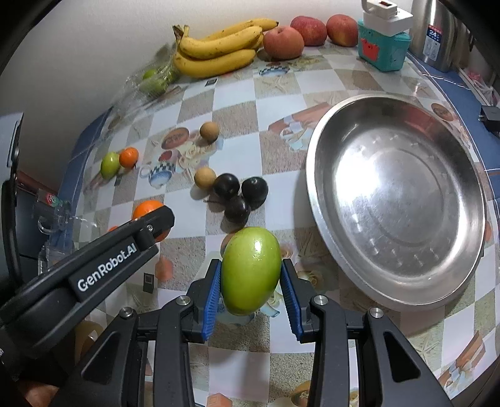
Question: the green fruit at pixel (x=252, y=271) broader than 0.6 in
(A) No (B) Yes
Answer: B

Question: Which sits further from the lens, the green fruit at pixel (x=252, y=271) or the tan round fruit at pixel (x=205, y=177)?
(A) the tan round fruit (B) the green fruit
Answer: A

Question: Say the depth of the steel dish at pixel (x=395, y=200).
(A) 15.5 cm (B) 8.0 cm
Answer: A

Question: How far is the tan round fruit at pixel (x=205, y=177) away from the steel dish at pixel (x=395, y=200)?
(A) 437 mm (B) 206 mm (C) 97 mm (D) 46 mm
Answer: B

